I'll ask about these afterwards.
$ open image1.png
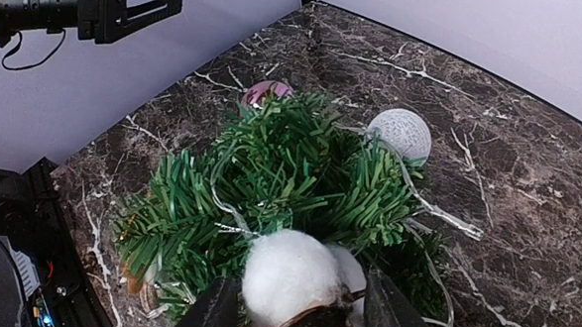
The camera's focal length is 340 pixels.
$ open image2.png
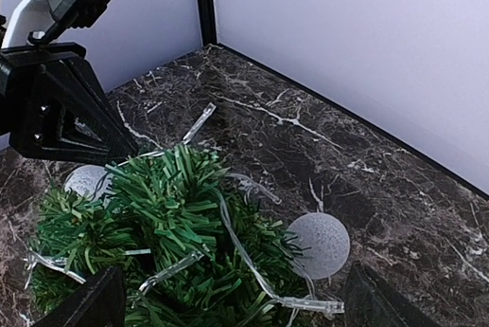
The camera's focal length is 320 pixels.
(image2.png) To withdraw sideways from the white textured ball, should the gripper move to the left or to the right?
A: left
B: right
A
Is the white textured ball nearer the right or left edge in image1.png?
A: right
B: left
A
